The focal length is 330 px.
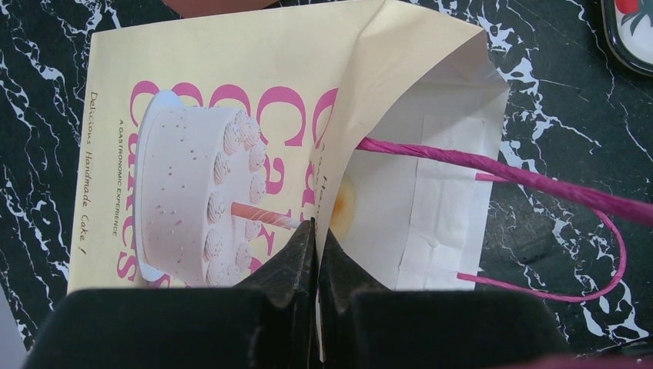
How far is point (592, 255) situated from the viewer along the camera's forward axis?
0.896 feet

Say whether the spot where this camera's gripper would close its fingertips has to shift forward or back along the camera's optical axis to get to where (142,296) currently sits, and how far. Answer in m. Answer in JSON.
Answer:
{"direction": "back", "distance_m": 0.115}

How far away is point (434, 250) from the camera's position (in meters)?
0.251

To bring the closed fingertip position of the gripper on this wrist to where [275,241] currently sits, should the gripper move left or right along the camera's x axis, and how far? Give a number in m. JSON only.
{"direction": "left", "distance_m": 0.020}

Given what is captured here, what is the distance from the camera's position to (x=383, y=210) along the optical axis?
253 millimetres

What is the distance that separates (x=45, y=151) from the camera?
0.378m

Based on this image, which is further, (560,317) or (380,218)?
(560,317)

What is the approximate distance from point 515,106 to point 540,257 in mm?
130

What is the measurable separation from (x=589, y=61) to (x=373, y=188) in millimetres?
208

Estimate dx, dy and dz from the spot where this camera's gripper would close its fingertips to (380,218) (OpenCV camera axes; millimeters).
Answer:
(48, 5, 105)

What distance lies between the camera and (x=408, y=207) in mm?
252

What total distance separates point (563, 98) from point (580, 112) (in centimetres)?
1.7

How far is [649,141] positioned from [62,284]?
0.591m

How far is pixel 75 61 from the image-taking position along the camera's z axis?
36.7 centimetres

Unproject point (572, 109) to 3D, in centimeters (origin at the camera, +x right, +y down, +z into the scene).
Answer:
(20.9, -6.5, 27.3)

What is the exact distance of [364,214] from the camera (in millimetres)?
255

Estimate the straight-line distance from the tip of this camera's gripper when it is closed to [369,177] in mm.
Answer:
115

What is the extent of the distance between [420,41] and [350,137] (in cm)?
4.6

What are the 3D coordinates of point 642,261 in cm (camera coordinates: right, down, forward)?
(26.1, 6.0, 26.6)

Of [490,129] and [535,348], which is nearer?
[535,348]

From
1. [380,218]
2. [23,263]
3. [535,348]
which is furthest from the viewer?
[23,263]

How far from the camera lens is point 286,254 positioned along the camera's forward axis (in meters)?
0.102

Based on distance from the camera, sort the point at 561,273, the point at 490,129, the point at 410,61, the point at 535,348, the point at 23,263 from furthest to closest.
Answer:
the point at 23,263 > the point at 561,273 > the point at 490,129 > the point at 410,61 > the point at 535,348

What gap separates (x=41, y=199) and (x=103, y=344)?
1.522 ft

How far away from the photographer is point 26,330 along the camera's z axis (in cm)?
39.1

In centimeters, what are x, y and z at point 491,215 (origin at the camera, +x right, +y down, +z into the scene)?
(14.8, 2.4, 28.7)
